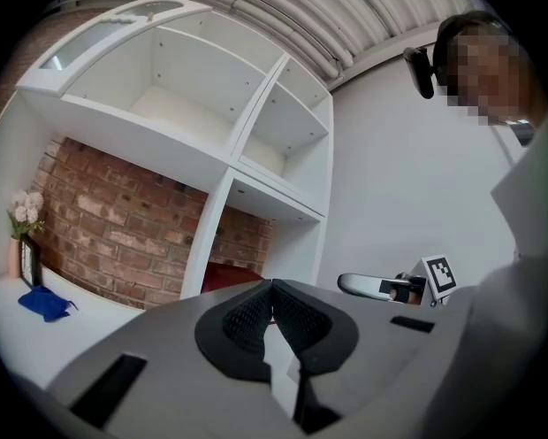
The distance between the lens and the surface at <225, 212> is 494 millimeters.
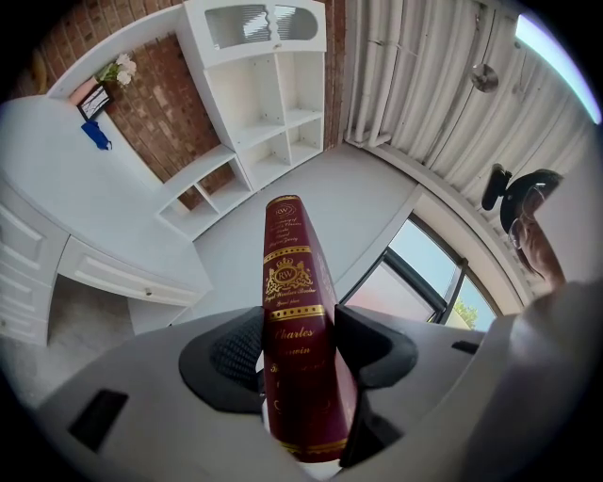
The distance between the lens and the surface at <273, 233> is 129 millimeters.
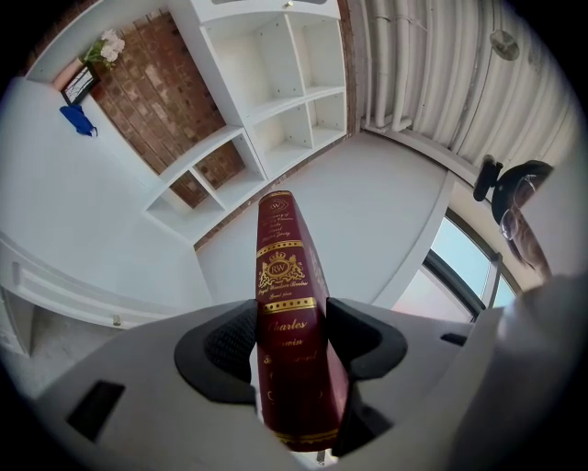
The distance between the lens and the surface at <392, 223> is 745 millimeters.
